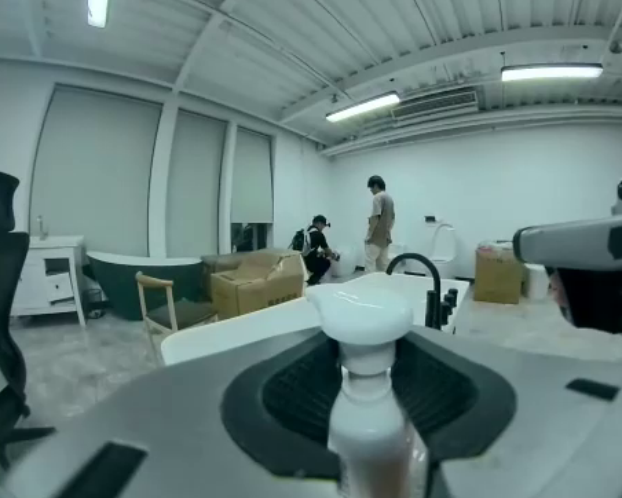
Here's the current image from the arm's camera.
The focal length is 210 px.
Operator: Estimate the distance from the camera to the surface at x=182, y=245. [metres] Answer in a sentence.
Robot: The camera sees the surface at x=182, y=245 at a depth of 2.81 m.
Operator: The surface at x=237, y=125 or the surface at x=540, y=163, farther from camera? Answer in a sentence.
Robot: Of the surface at x=237, y=125 and the surface at x=540, y=163, the one farther from the camera is the surface at x=237, y=125.
Operator: I need to know: is the surface at x=234, y=69 nearer the camera than the surface at x=357, y=260 is? Answer yes or no.
Robot: Yes.
Operator: How far is the surface at x=264, y=79 from me, looking through this camera? [metres] Answer in a sentence.
Robot: The surface at x=264, y=79 is at a depth of 2.30 m.
